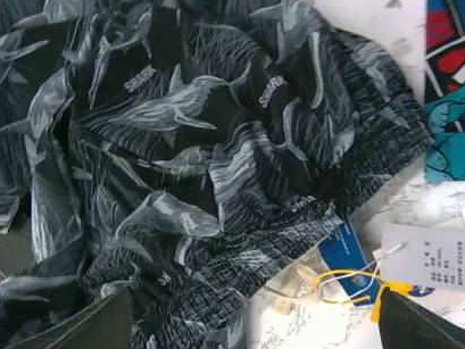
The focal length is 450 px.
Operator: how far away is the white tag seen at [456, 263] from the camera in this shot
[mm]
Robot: 314 mm
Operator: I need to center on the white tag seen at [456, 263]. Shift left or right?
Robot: right
